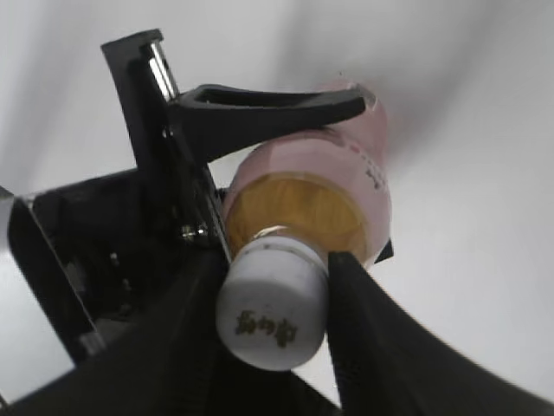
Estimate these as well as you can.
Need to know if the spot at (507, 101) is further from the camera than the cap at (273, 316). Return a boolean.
true
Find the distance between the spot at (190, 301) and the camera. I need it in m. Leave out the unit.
0.090
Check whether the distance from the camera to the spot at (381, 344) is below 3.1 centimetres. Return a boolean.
false
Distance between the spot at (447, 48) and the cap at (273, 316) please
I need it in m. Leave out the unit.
0.233
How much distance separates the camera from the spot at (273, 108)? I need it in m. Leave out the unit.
0.149
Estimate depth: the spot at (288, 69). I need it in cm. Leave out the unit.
30.4
